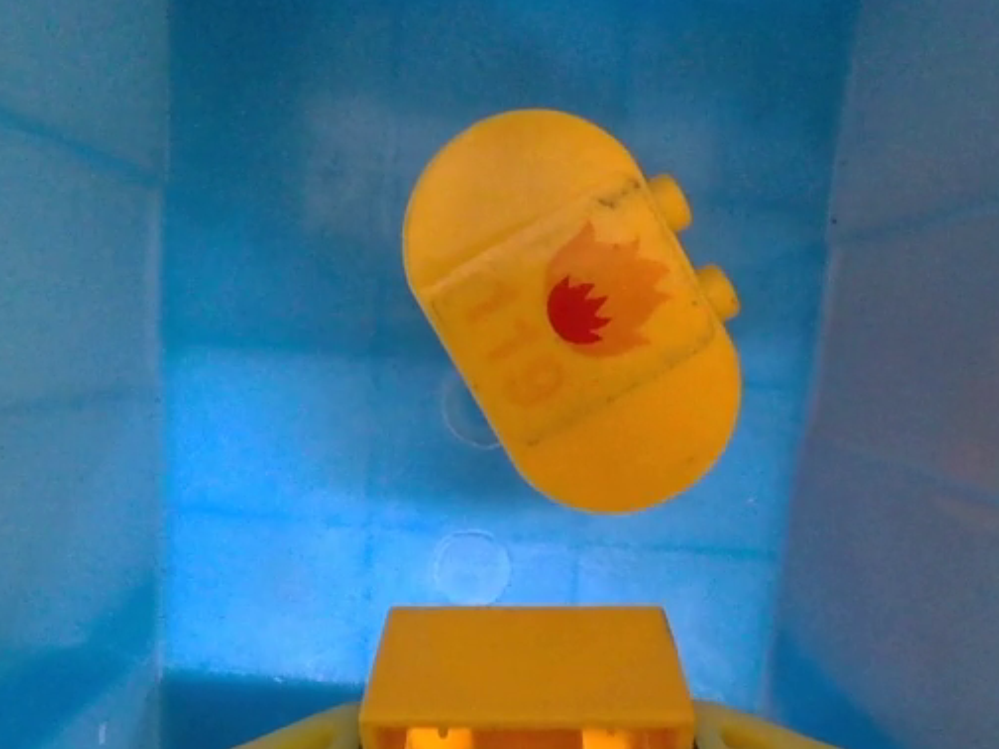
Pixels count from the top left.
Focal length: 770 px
**Should the gripper go up or down in the onboard camera view so it's aimed squarely at the blue container seen at x=48, y=440?**
Up

**Should the gripper go up or down in the onboard camera view so it's aimed squarely at the yellow-orange lego seen at x=526, y=682?**
Up

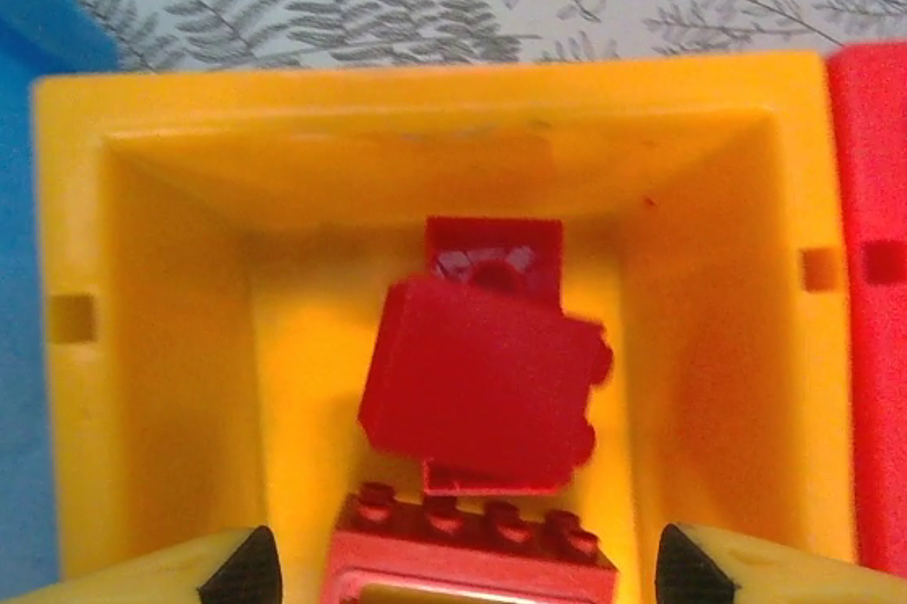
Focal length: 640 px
**Should the gripper go up or down in the onboard camera view so it's aimed squarely at the red block?**
Up

**Should the gripper go up or down in the onboard camera view so it's aimed squarely at the yellow bin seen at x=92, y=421?**
Up

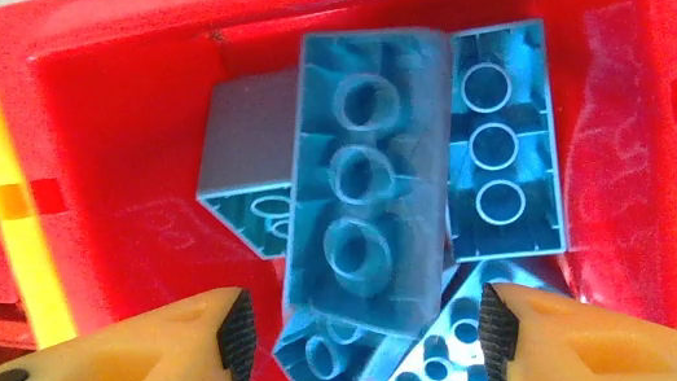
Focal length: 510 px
**Should the gripper go up or down in the onboard camera view so it's aimed squarely at the red container seen at x=111, y=130?**
Up

**Should the gripper go up or down in the onboard camera view so it's aimed squarely at the long blue lego seen at x=364, y=180?**
Up

